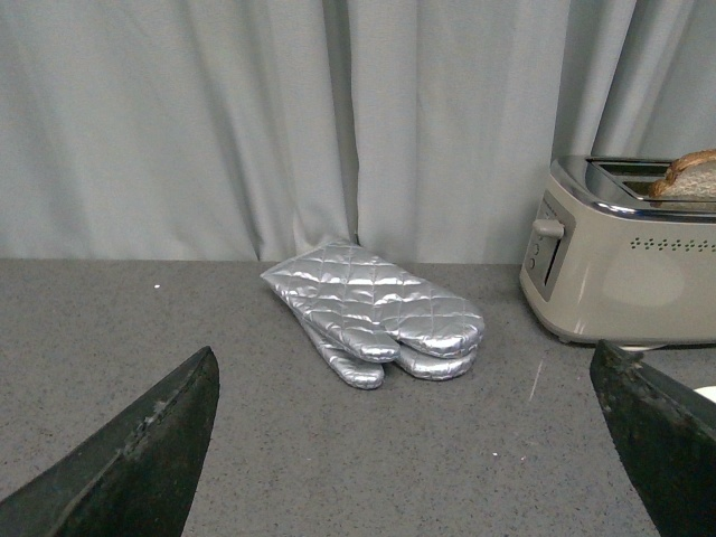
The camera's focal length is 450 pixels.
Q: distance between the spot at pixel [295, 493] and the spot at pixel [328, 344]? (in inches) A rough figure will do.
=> About 7 inches.
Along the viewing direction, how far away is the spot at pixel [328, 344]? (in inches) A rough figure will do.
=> Close to 19 inches.
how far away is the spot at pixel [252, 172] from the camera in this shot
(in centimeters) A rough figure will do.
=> Approximately 61 centimeters.
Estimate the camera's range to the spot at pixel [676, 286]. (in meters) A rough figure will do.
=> Looks like 0.46 meters.
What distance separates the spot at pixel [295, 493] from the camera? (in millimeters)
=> Depth: 364 millimeters.
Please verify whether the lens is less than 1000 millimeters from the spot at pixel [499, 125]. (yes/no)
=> yes
